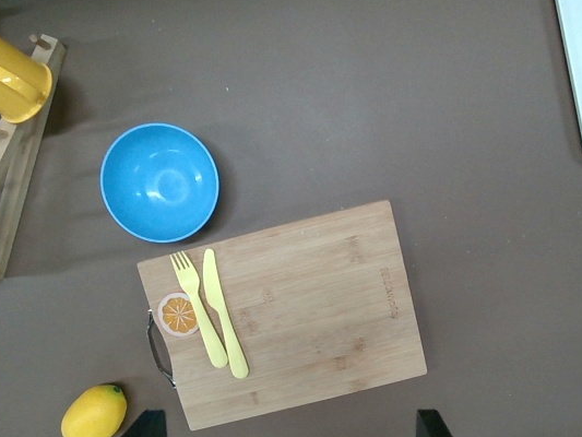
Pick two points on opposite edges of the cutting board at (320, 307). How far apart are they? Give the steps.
Real size ≈ 32.1 cm
Opposite edges: (167, 346), (408, 286)
Size in the image = √((408 - 167)² + (346 - 286)²) = 248 px
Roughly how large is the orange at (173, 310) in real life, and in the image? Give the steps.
Real size ≈ 5.6 cm
Opposite edges: (168, 294), (182, 335)
Size in the image = √((182 - 168)² + (335 - 294)²) = 43 px
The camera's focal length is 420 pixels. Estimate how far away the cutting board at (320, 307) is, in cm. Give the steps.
Depth = focal length × real size / size in the image = 420 × 32.1 / 248 = 54.4 cm
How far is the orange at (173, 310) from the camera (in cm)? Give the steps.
Depth = focal length × real size / size in the image = 420 × 5.6 / 43 = 54.7 cm
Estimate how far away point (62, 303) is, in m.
0.55
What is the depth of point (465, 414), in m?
0.58
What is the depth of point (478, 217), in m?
0.55
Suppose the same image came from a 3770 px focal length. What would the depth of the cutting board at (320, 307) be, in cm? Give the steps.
Depth = focal length × real size / size in the image = 3770 × 32.1 / 248 = 488.0 cm
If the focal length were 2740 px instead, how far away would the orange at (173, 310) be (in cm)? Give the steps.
Depth = focal length × real size / size in the image = 2740 × 5.6 / 43 = 356.8 cm
